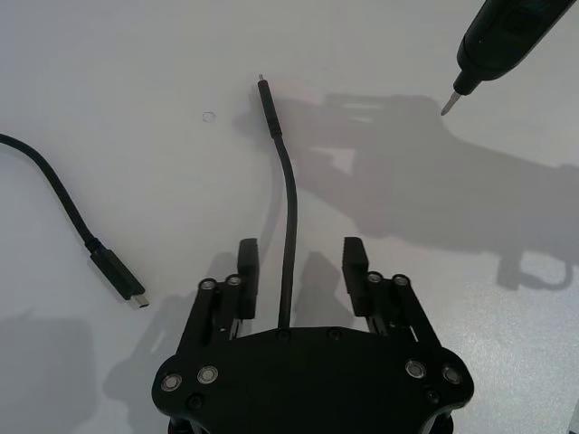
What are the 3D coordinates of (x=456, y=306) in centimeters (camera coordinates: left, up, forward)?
(-9.0, -4.7, 18.9)

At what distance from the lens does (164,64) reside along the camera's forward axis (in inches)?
8.58

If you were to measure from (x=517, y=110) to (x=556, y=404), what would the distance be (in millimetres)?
199

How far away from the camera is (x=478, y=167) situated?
0.234 metres

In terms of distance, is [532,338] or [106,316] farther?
[532,338]

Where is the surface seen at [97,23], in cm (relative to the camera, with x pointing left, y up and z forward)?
(12.0, 12.3, 22.1)

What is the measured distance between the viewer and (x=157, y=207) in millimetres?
178

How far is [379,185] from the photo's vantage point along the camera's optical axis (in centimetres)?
21.2

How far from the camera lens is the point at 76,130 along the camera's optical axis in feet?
0.614

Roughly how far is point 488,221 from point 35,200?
0.815ft

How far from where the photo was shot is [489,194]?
0.226 m

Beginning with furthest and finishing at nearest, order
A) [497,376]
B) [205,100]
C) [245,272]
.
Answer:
[205,100], [497,376], [245,272]

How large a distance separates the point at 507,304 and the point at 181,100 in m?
0.219

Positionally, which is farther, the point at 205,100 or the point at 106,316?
the point at 205,100

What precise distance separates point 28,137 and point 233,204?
0.361 feet

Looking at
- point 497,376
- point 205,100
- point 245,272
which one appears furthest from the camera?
point 205,100

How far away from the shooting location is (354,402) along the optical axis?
94 mm

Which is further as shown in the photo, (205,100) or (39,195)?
(205,100)

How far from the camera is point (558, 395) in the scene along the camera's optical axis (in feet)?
0.592

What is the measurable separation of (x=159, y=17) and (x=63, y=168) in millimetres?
126

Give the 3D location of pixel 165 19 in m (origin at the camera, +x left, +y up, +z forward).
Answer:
(0.082, 0.133, 0.235)

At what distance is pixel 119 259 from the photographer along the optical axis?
0.163m

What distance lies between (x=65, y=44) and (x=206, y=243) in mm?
152
